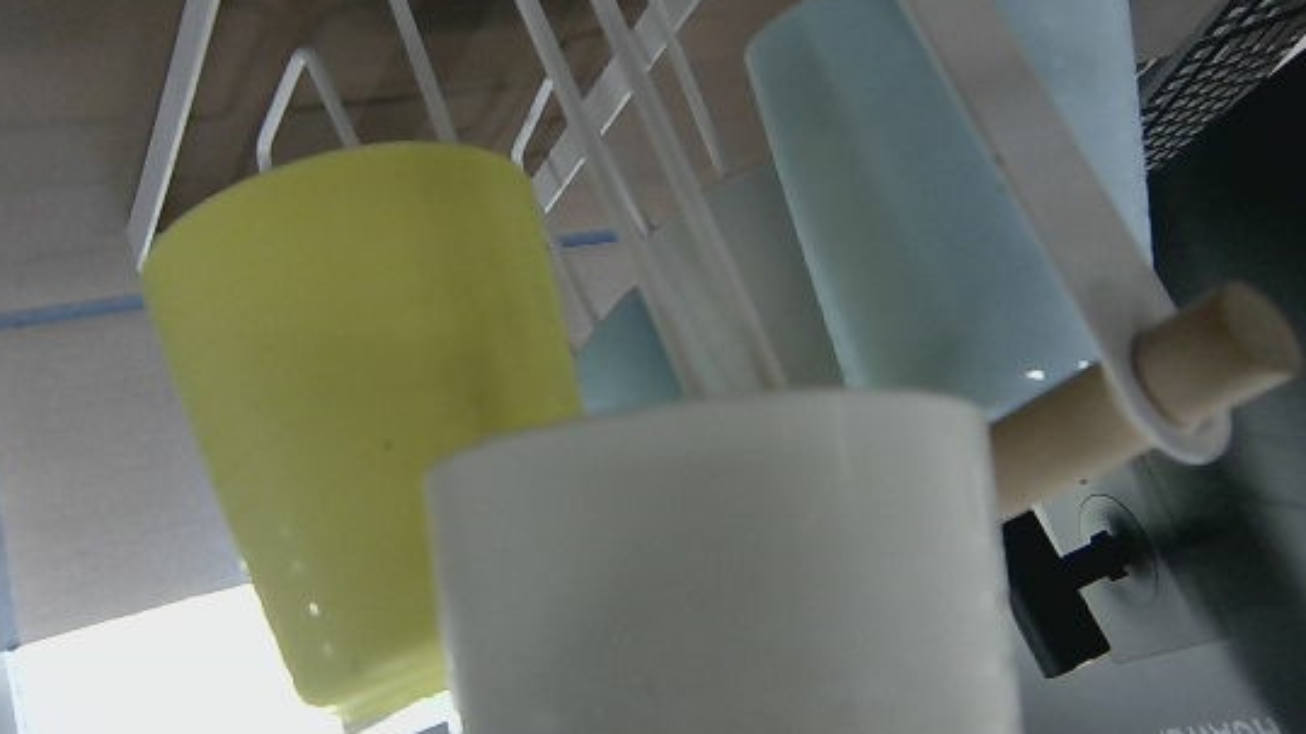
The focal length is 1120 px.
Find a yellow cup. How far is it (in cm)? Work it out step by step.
Pixel: (352, 306)
Edge pixels: (214, 483), (571, 361)
Span in the image = √((571 - 214)² + (483 - 361)²) = 377 px
Actual span ≈ 6.3 cm
Distance = focal length · actual span / span in the image = 1120 · 6.3 / 377 = 18.7 cm
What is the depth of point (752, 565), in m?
0.102
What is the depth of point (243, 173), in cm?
32.2
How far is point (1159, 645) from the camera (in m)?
0.634
